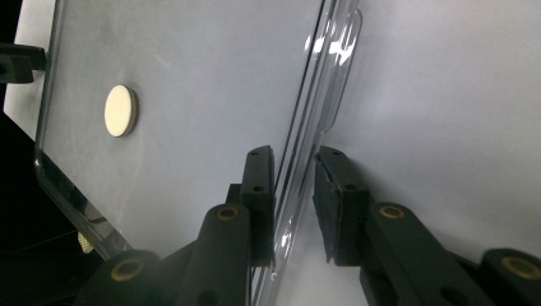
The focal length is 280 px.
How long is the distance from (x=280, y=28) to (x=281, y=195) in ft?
0.214

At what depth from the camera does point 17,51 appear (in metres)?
0.264

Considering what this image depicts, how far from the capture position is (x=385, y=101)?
9.9 cm

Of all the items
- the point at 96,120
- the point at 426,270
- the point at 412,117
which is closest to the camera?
the point at 426,270

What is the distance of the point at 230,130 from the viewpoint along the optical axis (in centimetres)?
12.4

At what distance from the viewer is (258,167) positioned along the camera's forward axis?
0.277ft

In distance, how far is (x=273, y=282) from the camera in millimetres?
106

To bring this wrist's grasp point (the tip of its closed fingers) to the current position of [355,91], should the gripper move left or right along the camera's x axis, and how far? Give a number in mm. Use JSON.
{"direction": "right", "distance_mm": 24}

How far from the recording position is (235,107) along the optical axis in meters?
0.121

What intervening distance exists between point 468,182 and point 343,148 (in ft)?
0.126

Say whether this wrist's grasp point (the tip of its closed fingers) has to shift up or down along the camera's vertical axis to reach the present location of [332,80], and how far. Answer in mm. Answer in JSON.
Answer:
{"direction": "up", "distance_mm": 30}

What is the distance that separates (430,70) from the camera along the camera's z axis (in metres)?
0.089

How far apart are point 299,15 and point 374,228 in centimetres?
9.3

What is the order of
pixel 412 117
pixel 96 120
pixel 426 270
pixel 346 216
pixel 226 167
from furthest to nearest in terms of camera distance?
1. pixel 96 120
2. pixel 226 167
3. pixel 412 117
4. pixel 346 216
5. pixel 426 270

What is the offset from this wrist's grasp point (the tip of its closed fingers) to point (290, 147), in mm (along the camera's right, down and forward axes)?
(-2, -8, -14)

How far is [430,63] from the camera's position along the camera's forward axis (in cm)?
8.9

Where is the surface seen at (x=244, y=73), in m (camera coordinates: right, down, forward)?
(-0.011, -0.034, 0.118)

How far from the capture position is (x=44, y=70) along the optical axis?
11.17 inches

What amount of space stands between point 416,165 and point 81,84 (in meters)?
0.264

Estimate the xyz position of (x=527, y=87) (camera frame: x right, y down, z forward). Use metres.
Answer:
(0.071, -0.018, 0.075)

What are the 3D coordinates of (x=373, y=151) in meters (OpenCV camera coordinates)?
(0.038, 0.000, 0.102)

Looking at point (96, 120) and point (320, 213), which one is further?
point (96, 120)

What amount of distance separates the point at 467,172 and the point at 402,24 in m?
0.054

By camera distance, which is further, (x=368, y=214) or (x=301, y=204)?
(x=301, y=204)

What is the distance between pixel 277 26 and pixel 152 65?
0.102 metres

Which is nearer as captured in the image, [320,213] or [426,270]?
[426,270]

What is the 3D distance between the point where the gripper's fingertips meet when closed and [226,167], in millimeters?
32
